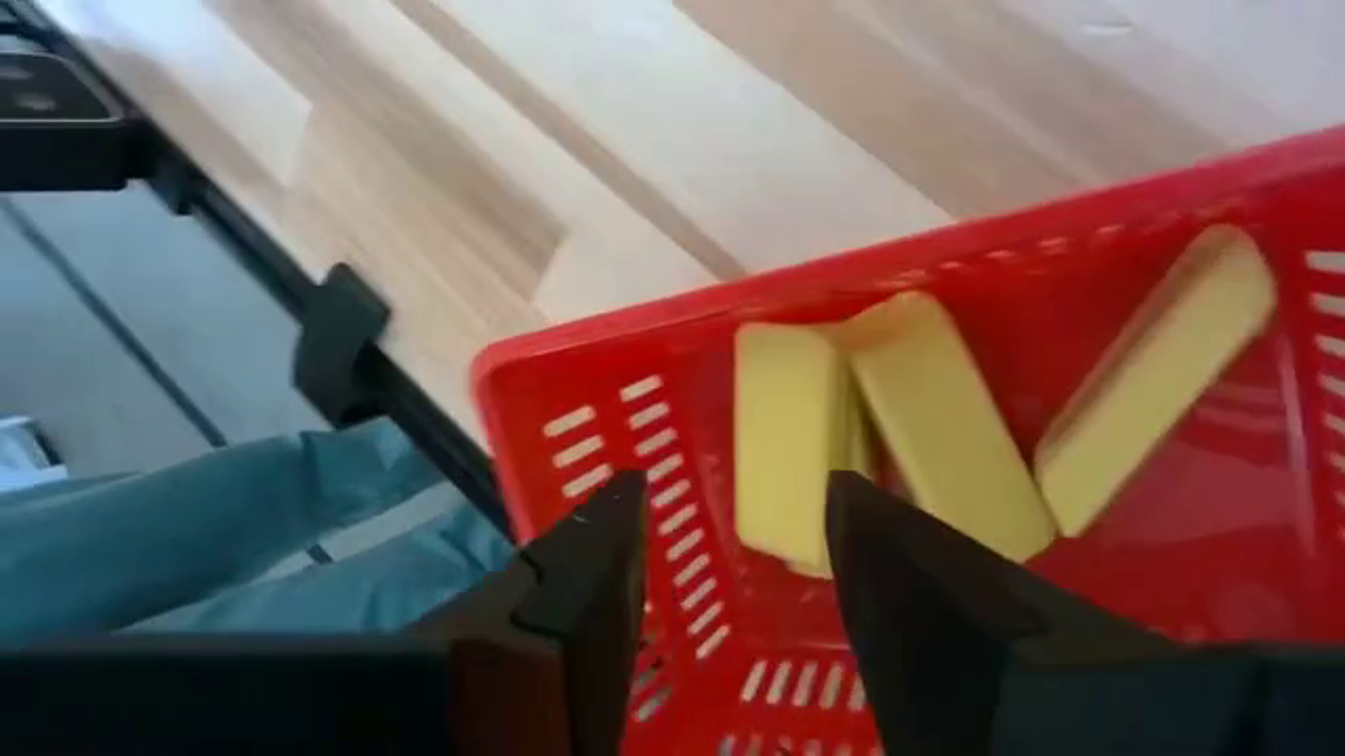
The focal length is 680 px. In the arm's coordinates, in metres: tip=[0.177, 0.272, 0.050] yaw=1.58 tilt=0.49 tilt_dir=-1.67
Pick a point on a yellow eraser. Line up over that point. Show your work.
Yellow eraser: pixel (1207, 307)
Spot straight below the gripper: (805, 427)
Offset right in the image ~ 0.062 m
Offset up in the image ~ 0.029 m
Image right, in the arm's axes = (cos(yaw), sin(yaw)) = (cos(1.58), sin(1.58)) = (-0.009, 1.000)
Image up, in the arm's axes = (-sin(yaw), cos(yaw)) = (-1.000, -0.009)
Move = offset right * image right + offset up * image up = 0.062 * (-0.009, 1.000) + 0.029 * (-1.000, -0.009) = (-0.030, 0.062) m
New position = tip + move = (0.177, 0.272) + (-0.030, 0.062) = (0.147, 0.334) m
Distance to move = sqrt((-0.030)**2 + 0.062**2) = 0.069 m
Lined up to begin with (within 0.02 m)? 0.069 >= 0.02, so no
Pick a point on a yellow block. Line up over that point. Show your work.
Yellow block: pixel (791, 381)
Spot straight below the gripper: (805, 427)
Offset right in the image ~ -0.004 m
Offset up in the image ~ 0.009 m
Image right, in the arm's axes = (cos(yaw), sin(yaw)) = (cos(1.58), sin(1.58)) = (-0.009, 1.000)
Image up, in the arm's axes = (-sin(yaw), cos(yaw)) = (-1.000, -0.009)
Move = offset right * image right + offset up * image up = -0.004 * (-0.009, 1.000) + 0.009 * (-1.000, -0.009) = (-0.009, -0.004) m
New position = tip + move = (0.177, 0.272) + (-0.009, -0.004) = (0.168, 0.268) m
Distance to move = sqrt((-0.009)**2 + (-0.004)**2) = 0.010 m
Lined up to begin with (within 0.02 m)? 0.010 < 0.02, so yes
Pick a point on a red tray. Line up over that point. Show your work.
Red tray: pixel (1207, 557)
Spot straight below the gripper: (805, 427)
Offset right in the image ~ 0.076 m
Offset up in the image ~ -0.023 m
Image right, in the arm's axes = (cos(yaw), sin(yaw)) = (cos(1.58), sin(1.58)) = (-0.009, 1.000)
Image up, in the arm's axes = (-sin(yaw), cos(yaw)) = (-1.000, -0.009)
Move = offset right * image right + offset up * image up = 0.076 * (-0.009, 1.000) + (-0.023) * (-1.000, -0.009) = (0.022, 0.076) m
New position = tip + move = (0.177, 0.272) + (0.022, 0.076) = (0.199, 0.348) m
Distance to move = sqrt(0.022**2 + 0.076**2) = 0.079 m
Lined up to begin with (within 0.02 m)? 0.079 >= 0.02, so no
